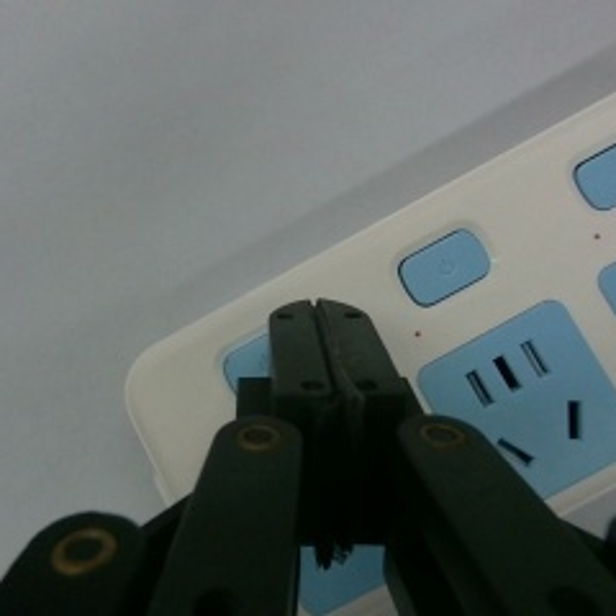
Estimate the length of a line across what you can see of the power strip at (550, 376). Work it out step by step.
Real size ≈ 7.1 cm
Edge pixels: (446, 185), (610, 487)
Apparent size = √((610 − 446)² + (487 − 185)²) = 344 px
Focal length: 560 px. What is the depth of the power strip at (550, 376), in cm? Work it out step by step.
Depth = focal length × real size / apparent size = 560 × 7.1 / 344 = 11.6 cm
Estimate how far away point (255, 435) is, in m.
0.074
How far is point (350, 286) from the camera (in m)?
0.123
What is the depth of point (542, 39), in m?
0.154
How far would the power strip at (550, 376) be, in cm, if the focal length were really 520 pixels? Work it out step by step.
Depth = focal length × real size / apparent size = 520 × 7.1 / 344 = 10.7 cm
